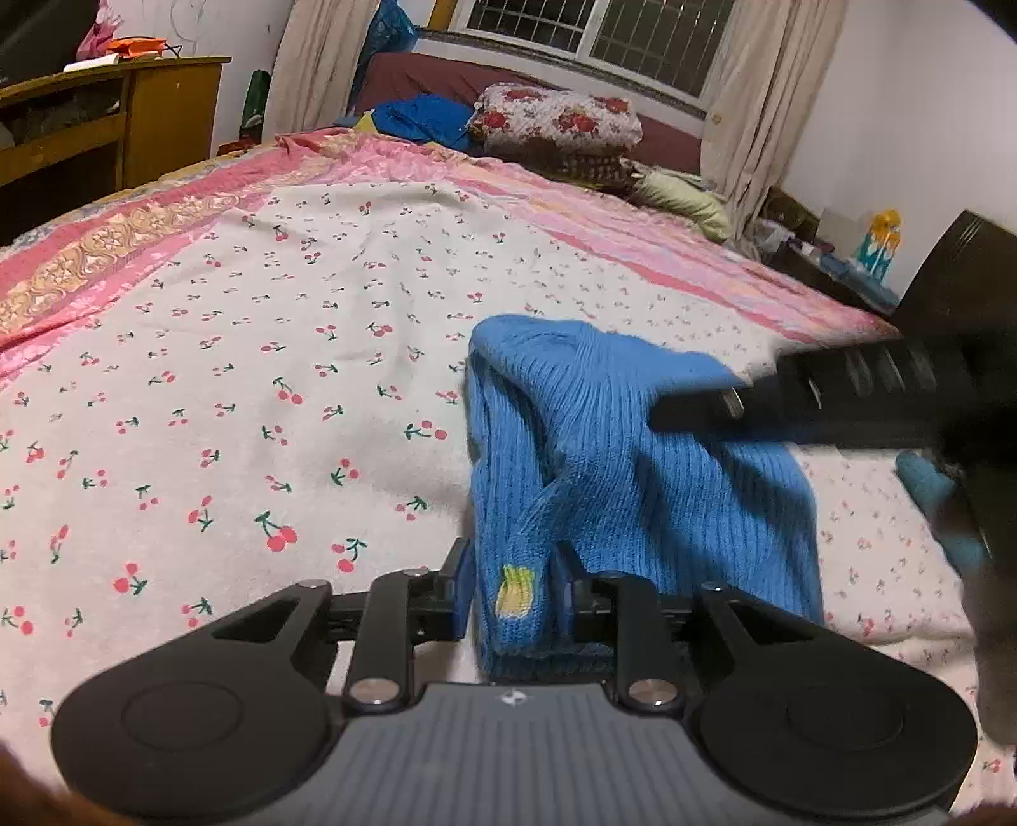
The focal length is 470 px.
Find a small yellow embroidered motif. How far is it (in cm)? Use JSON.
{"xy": [513, 603], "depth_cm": 14.1}
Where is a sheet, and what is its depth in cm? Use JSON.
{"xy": [234, 356], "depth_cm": 22.9}
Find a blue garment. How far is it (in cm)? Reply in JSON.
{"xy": [570, 462], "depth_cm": 16.0}
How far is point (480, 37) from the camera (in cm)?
164.5
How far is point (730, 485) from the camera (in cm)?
17.9
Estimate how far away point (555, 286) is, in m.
0.447
